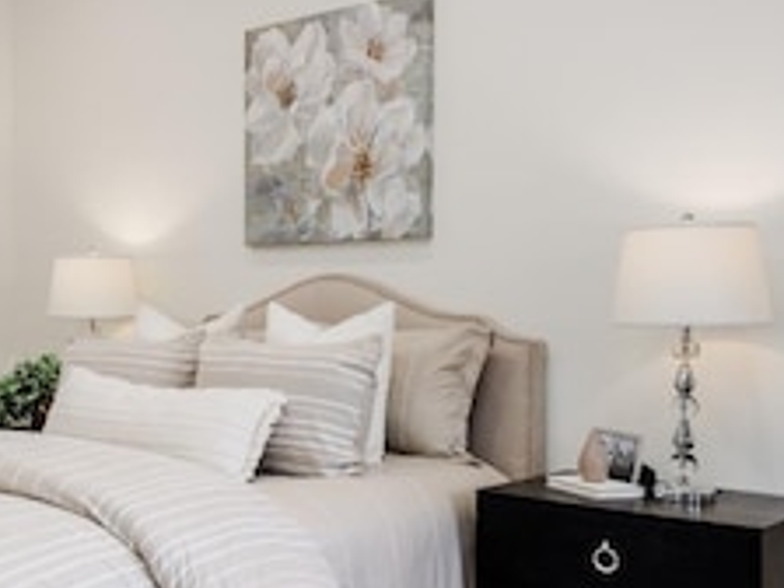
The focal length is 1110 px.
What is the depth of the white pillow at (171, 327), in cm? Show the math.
Opposite edges: (130, 321), (240, 323)
Actual size ~ 39.7 cm
Size in the image = sqrt((240 - 130)**2 + (323 - 321)**2) = 110 px
Distance = focal length * actual size / size in the image = 1110 * 39.7 / 110 = 400.6 cm
